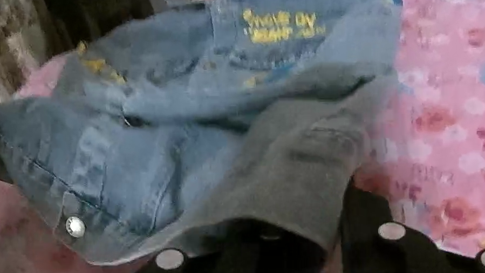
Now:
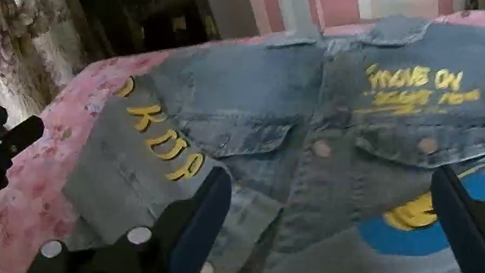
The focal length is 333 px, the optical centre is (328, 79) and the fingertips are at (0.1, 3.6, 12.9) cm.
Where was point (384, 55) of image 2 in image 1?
[254, 2]
